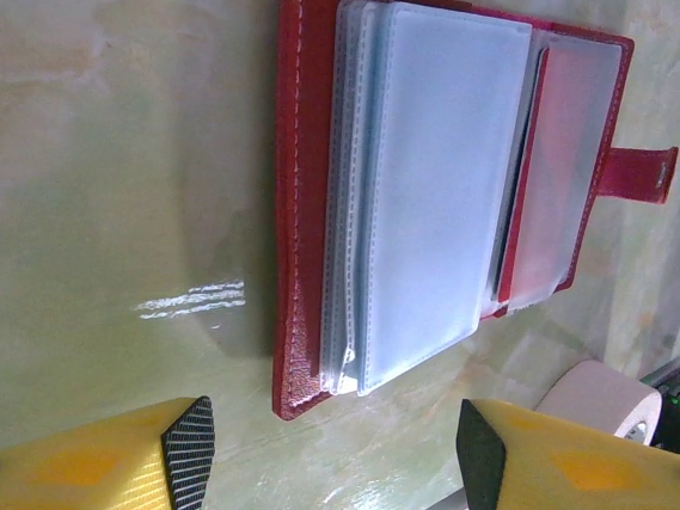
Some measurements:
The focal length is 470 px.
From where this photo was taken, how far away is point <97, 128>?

0.078m

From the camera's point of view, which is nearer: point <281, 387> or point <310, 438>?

point <281, 387>

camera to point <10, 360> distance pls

0.082m

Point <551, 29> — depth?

0.144m

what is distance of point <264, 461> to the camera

0.133m

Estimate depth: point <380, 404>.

0.161m

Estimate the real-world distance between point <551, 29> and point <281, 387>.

0.133m

